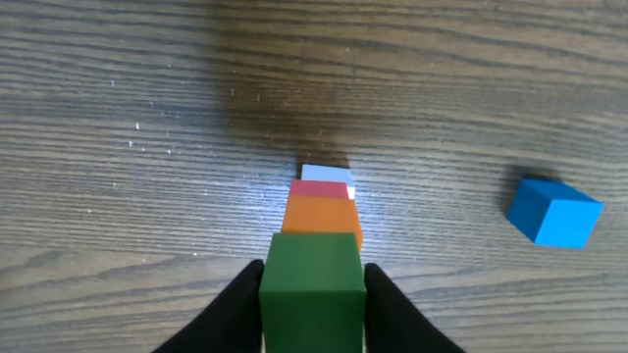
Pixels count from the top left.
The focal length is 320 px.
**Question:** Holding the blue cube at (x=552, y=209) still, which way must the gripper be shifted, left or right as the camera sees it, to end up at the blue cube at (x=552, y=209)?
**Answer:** Right

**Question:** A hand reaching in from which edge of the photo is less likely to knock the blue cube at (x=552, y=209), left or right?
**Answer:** Left

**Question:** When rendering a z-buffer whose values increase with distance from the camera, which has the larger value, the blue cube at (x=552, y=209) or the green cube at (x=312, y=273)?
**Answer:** The blue cube

